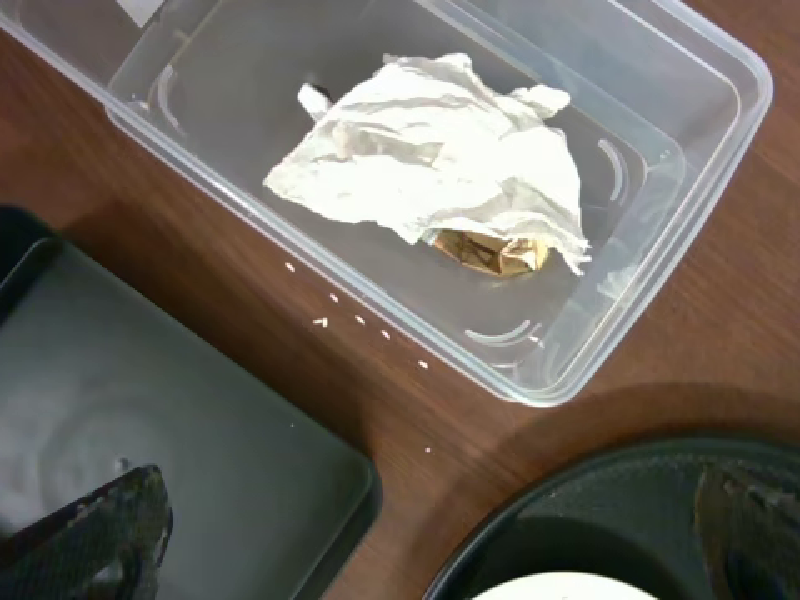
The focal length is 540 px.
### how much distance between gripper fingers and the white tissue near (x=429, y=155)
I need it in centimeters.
The gap is 22.7 centimeters.

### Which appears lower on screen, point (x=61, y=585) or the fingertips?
In the frame, point (x=61, y=585) appears lower than the fingertips.

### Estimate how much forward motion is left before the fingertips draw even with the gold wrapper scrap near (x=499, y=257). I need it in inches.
8.2 inches from the fingertips.

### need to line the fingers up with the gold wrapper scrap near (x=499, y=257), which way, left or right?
From what I can see, right.

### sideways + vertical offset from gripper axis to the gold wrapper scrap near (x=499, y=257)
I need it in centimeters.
Move the gripper 3.4 centimeters right and 3.8 centimeters down.

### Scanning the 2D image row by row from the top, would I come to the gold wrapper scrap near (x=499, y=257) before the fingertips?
Yes.

